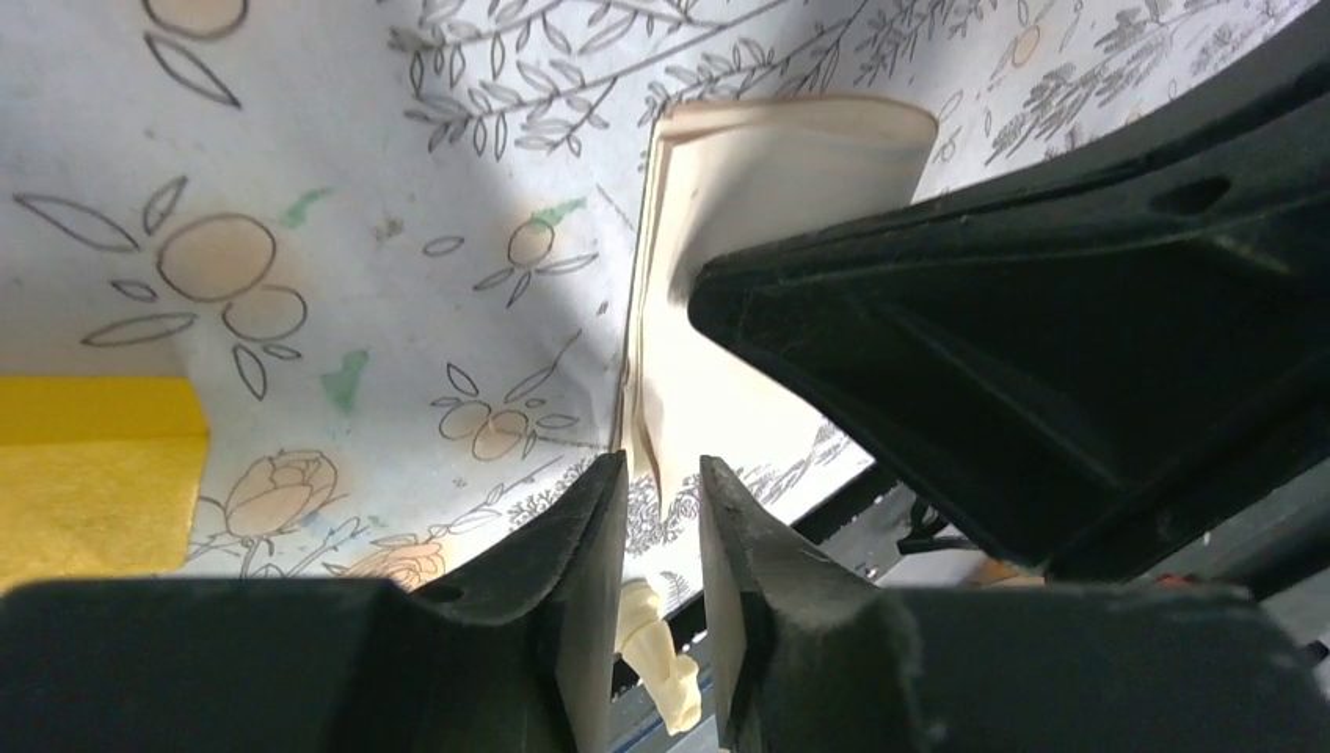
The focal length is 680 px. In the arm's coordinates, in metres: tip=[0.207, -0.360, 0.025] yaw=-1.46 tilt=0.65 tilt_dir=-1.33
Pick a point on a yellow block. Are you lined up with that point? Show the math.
Yellow block: pixel (104, 435)
Where the gripper would land if lowered vertically: (623, 430)
Gap right in the image ~ -0.075 m
Gap up in the image ~ 0.061 m
Image right, in the arm's axes = (cos(yaw), sin(yaw)) = (cos(-1.46), sin(-1.46)) = (0.111, -0.994)
Image up, in the arm's axes = (-sin(yaw), cos(yaw)) = (0.994, 0.111)
Move = gap right * image right + gap up * image up = -0.075 * (0.111, -0.994) + 0.061 * (0.994, 0.111) = (0.052, 0.081) m
Goal = tip + move = (0.207, -0.360) + (0.052, 0.081) = (0.259, -0.279) m
Distance to move = sqrt(0.052**2 + 0.081**2) = 0.096 m
Lined up (within 0.02 m)? 0.096 >= 0.02, so no
